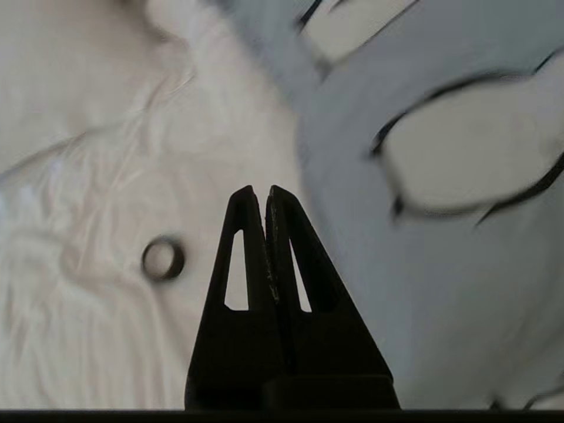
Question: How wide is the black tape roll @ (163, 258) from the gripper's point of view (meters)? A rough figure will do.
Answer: 0.06m

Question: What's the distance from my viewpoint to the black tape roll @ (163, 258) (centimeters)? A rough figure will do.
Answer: 47cm

